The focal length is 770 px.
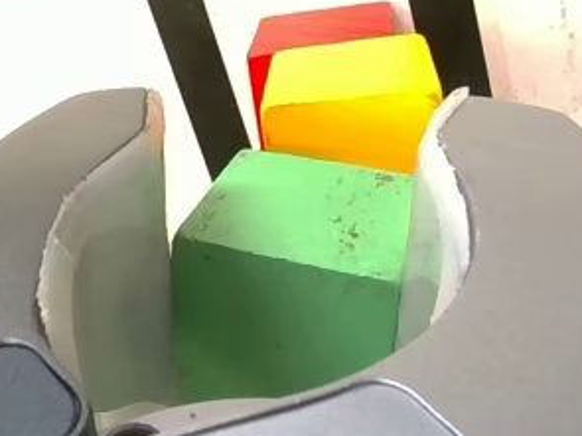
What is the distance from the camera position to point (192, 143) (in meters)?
0.272

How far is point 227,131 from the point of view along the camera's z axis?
0.268 meters

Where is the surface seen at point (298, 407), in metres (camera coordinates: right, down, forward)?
(0.000, 0.015, 0.064)

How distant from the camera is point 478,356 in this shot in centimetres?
6.9

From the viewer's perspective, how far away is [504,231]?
8.3 cm

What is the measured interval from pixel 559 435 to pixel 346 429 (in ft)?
0.052

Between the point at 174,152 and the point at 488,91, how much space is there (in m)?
0.107

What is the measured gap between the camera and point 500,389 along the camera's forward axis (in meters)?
0.067

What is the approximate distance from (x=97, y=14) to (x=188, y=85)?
0.039 m

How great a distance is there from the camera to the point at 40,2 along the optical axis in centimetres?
24.9

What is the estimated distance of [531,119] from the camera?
0.100 metres

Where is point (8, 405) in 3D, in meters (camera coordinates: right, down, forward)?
(-0.025, 0.017, 0.067)

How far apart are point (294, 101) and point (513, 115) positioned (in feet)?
0.248

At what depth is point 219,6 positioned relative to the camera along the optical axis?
24.7cm

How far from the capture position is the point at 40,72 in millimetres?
262

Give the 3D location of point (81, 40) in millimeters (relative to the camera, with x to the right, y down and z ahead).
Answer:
(-72, -61, 255)
